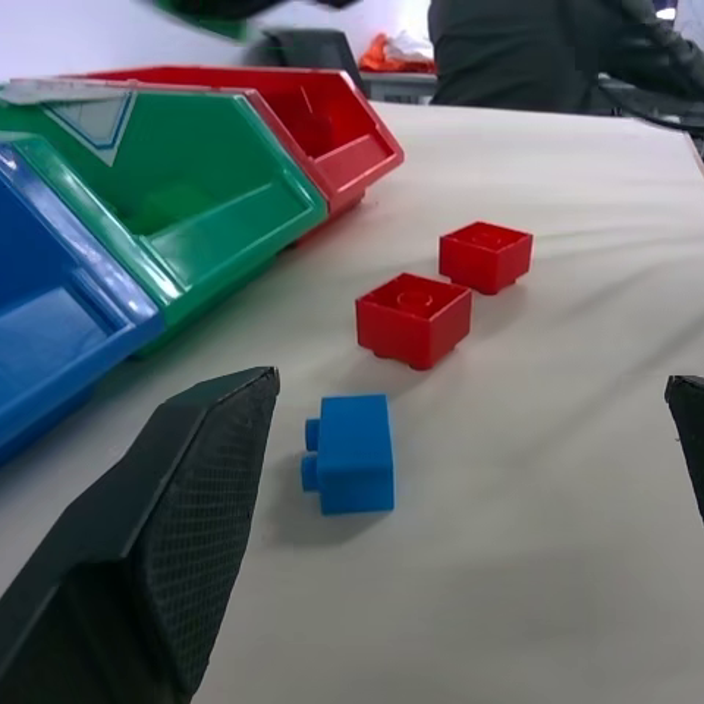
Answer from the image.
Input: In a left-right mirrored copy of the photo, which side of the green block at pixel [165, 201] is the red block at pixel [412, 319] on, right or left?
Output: Left.
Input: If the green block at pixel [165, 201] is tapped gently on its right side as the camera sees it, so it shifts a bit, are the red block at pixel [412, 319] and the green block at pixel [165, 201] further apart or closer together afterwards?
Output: Further apart.
